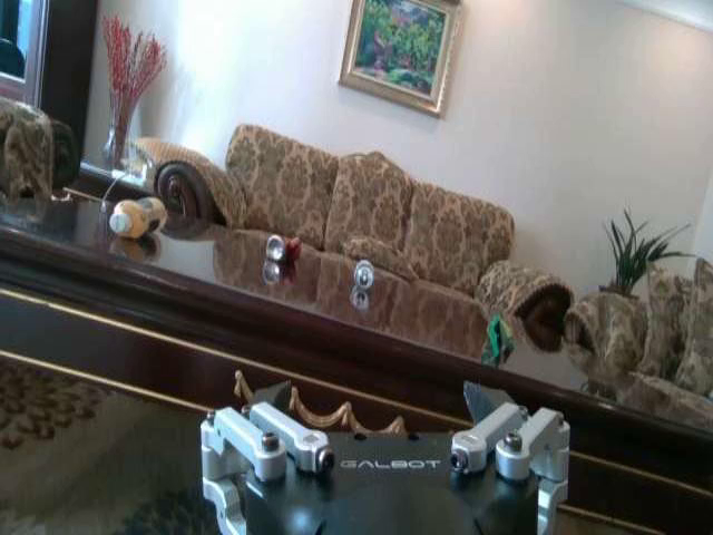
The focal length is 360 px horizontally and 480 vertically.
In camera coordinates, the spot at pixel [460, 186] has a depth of 2.82 m.
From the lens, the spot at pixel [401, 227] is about 2.50 m away.
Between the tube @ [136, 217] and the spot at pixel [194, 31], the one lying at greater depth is the spot at pixel [194, 31].
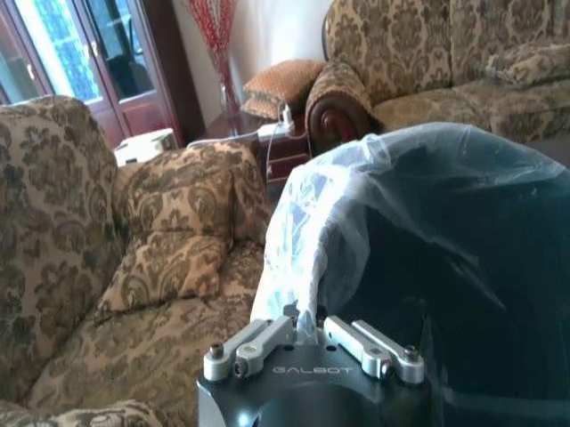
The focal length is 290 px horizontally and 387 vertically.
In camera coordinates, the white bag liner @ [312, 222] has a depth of 0.19 m.
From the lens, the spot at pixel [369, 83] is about 1.87 m away.
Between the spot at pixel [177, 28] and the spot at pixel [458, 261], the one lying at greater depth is the spot at pixel [177, 28].
